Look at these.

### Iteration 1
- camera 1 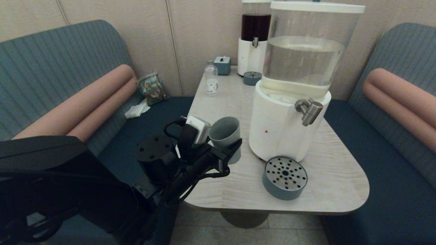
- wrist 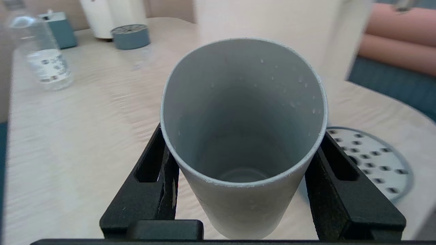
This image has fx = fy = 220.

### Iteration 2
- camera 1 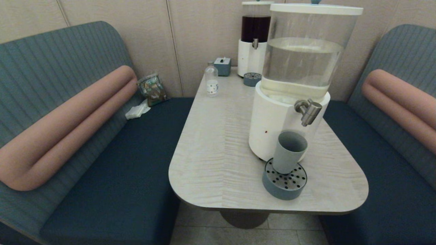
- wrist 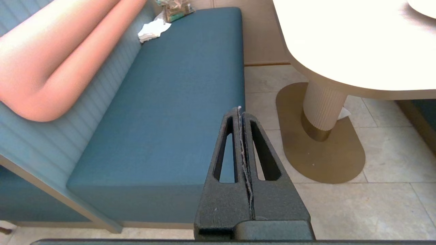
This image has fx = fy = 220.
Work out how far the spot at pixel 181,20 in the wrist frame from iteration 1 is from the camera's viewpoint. Measured from the camera, the spot at pixel 181,20 in the wrist frame from iteration 1 is 101.2cm away.
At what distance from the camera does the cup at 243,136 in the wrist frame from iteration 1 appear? The cup at 243,136 in the wrist frame from iteration 1 is at a depth of 15.3cm.
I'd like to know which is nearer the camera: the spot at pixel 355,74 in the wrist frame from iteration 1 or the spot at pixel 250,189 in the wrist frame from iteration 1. For the spot at pixel 355,74 in the wrist frame from iteration 1 versus the spot at pixel 250,189 in the wrist frame from iteration 1, closer to the camera is the spot at pixel 250,189 in the wrist frame from iteration 1.
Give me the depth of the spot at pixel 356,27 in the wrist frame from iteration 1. The estimated depth of the spot at pixel 356,27 in the wrist frame from iteration 1 from the camera is 24.9cm.
